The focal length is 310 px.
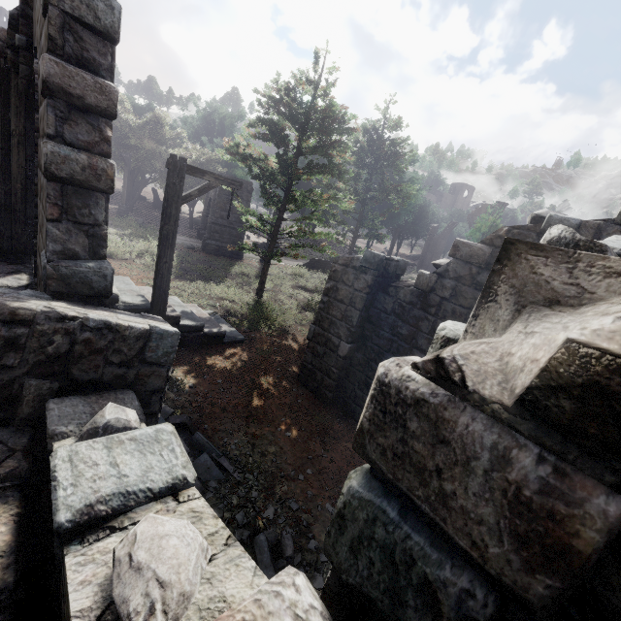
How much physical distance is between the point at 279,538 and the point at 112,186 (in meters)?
5.65

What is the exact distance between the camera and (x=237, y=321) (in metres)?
11.5

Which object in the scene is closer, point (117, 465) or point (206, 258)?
point (117, 465)

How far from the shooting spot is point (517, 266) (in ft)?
3.83

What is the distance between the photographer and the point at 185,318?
884 cm

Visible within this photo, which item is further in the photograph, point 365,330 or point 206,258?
point 206,258

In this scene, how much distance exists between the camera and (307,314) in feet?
47.0

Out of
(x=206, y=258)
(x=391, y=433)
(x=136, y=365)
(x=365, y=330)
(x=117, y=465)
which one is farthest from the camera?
(x=206, y=258)

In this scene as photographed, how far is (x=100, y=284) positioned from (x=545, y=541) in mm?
5089

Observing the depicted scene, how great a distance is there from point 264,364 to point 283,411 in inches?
81.2

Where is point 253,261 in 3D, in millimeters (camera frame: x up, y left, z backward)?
(3452, 3999, -21875)

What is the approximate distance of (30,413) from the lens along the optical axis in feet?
10.0

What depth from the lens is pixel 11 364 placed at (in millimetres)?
2967

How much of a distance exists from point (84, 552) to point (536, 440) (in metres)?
2.11

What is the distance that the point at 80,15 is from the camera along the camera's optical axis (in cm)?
375

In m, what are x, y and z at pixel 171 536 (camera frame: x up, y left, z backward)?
(-1.10, 0.68, -1.52)

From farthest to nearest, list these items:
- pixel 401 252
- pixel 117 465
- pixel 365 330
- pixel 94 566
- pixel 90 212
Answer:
pixel 401 252
pixel 365 330
pixel 90 212
pixel 117 465
pixel 94 566

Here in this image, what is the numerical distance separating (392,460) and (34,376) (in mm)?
3603

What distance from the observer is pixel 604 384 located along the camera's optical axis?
2.46ft

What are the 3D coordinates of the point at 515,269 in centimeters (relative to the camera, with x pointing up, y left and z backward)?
(16, -77, -117)

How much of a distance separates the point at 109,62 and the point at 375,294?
20.3ft

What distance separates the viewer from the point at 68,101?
3873 millimetres
